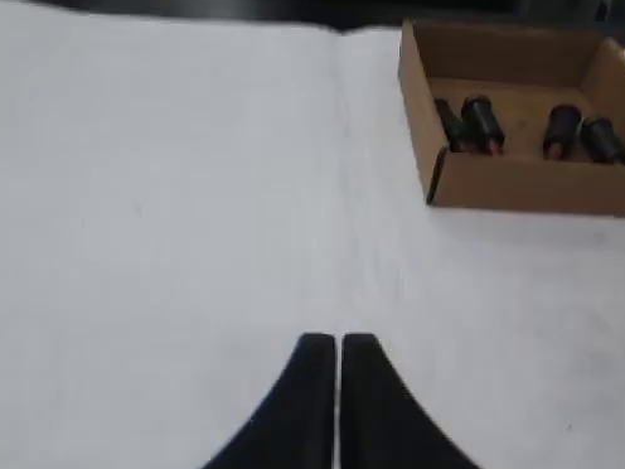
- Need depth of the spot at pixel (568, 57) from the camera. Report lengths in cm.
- 46.0 cm
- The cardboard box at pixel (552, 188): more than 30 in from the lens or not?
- No
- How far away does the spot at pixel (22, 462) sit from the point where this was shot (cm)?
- 23.3 cm
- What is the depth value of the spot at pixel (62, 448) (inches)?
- 9.4 in
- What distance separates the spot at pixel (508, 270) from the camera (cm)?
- 32.7 cm
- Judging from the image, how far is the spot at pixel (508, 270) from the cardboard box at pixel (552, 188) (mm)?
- 61 mm
